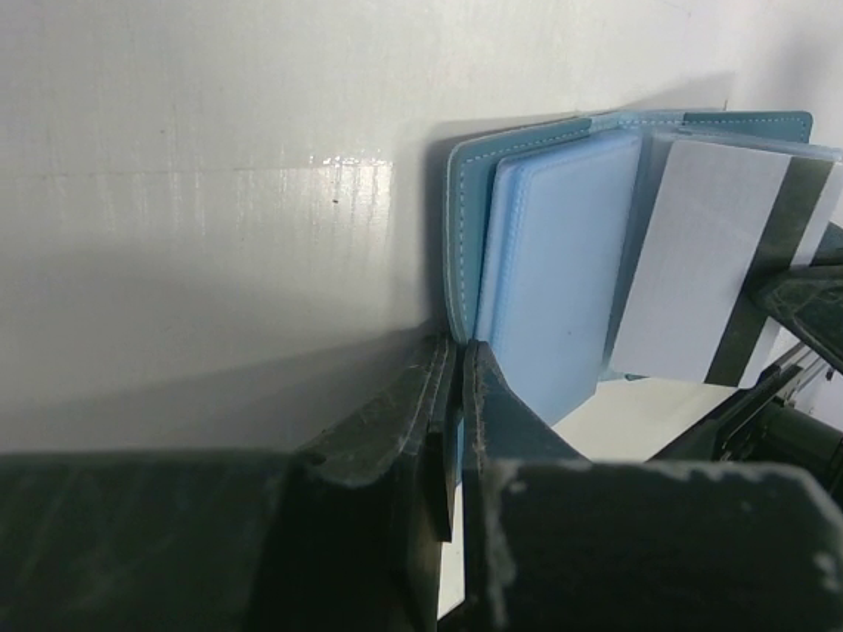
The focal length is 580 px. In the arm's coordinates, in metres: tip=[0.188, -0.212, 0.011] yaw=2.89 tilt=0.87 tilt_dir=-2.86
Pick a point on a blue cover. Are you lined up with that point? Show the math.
Blue cover: at (563, 200)
Going straight down, the gripper lands at: (440, 332)
Offset right in the picture: about 0.030 m
Offset up in the picture: about 0.033 m
Picture right, in the arm's axes = (cos(yaw), sin(yaw)) = (cos(2.89), sin(2.89)) = (-0.969, 0.249)
Picture up, in the arm's axes = (-sin(yaw), cos(yaw)) = (-0.249, -0.969)
Move = offset right * picture right + offset up * picture up = 0.030 * (-0.969, 0.249) + 0.033 * (-0.249, -0.969) = (-0.037, -0.025) m
New position = tip + move = (0.188, -0.212) + (-0.037, -0.025) = (0.151, -0.237) m
Distance to move = sqrt((-0.037)^2 + (-0.025)^2) = 0.045 m
Lined up (within 0.02 m)? 0.045 >= 0.02, so no
